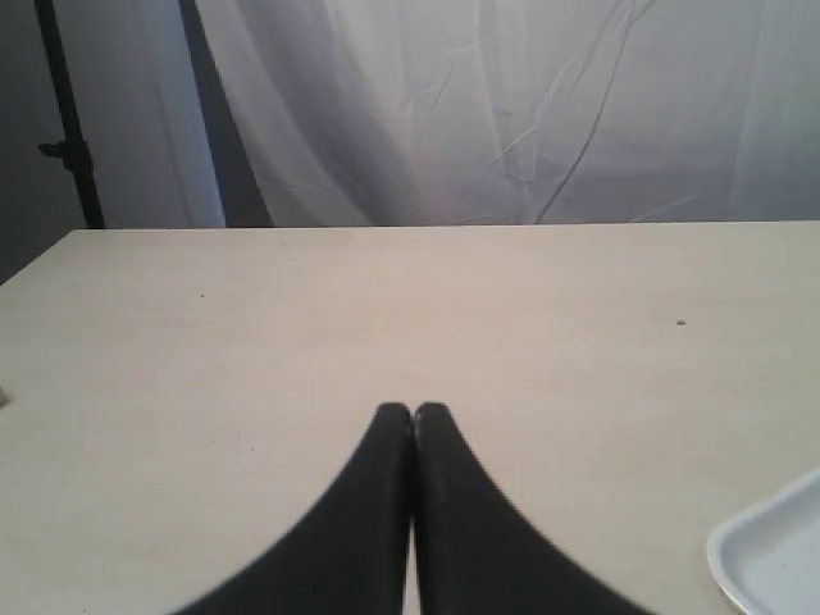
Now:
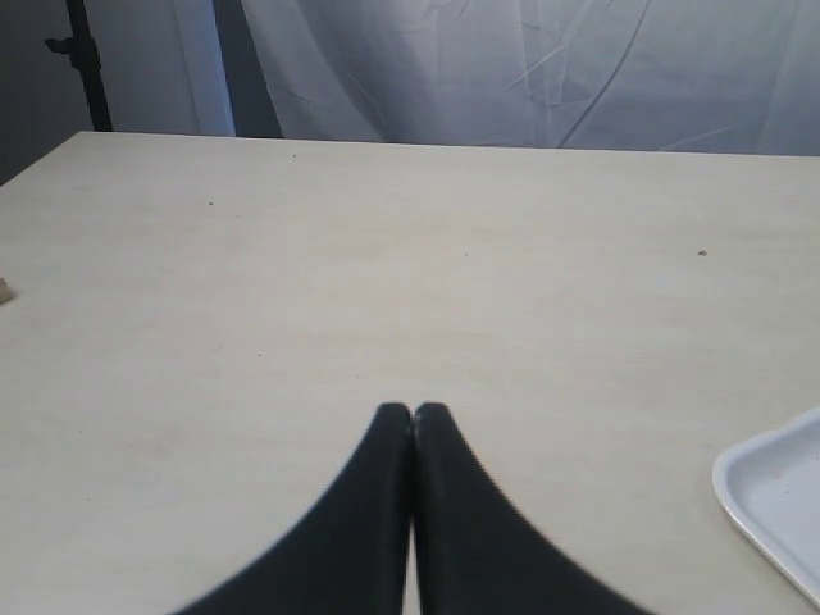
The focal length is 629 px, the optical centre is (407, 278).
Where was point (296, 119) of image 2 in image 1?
[285, 206]
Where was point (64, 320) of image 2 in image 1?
[58, 425]
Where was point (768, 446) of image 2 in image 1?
[758, 518]
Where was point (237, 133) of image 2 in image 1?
[227, 224]
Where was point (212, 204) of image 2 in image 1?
[203, 297]
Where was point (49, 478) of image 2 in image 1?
[45, 592]
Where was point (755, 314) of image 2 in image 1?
[736, 381]
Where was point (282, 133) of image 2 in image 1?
[272, 221]
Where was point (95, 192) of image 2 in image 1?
[88, 292]
